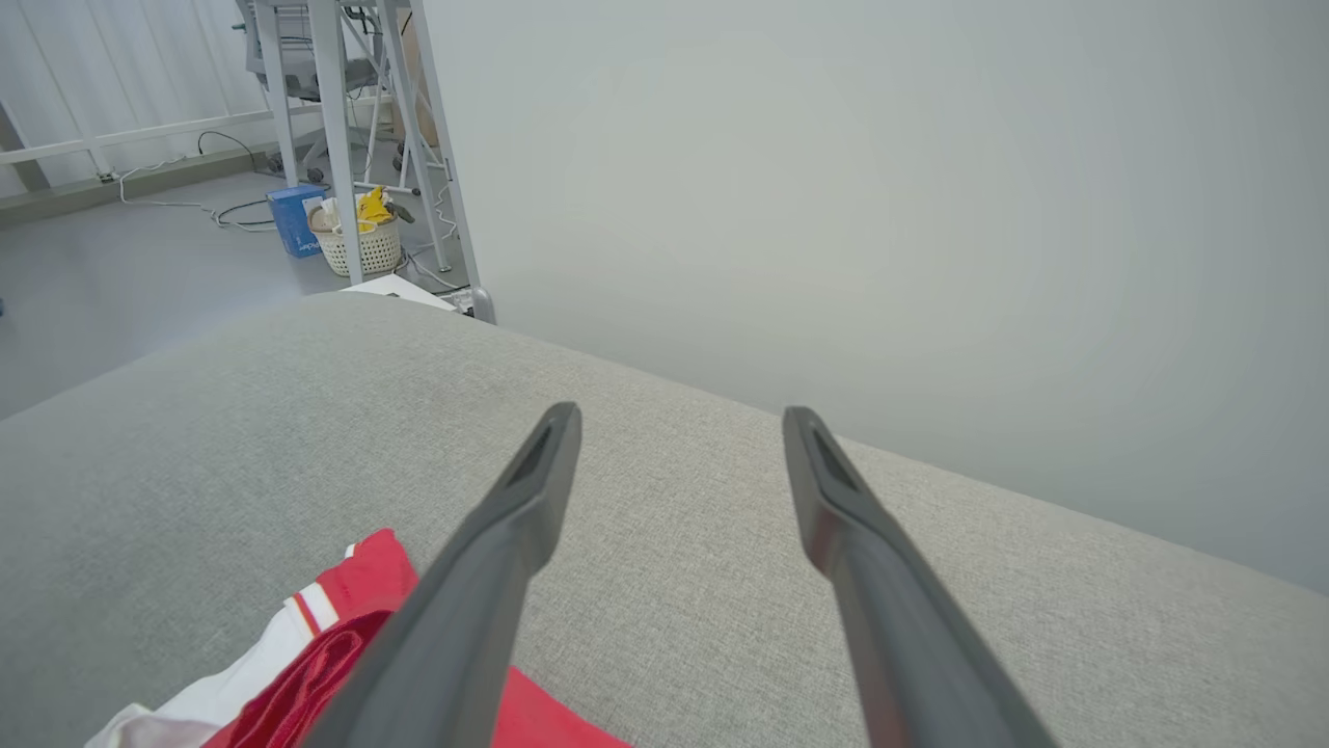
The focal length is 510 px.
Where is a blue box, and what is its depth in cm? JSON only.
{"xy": [293, 201], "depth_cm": 169.4}
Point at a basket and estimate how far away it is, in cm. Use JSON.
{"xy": [380, 240], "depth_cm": 153.9}
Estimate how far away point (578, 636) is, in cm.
26.4
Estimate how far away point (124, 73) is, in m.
2.208
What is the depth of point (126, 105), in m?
2.274
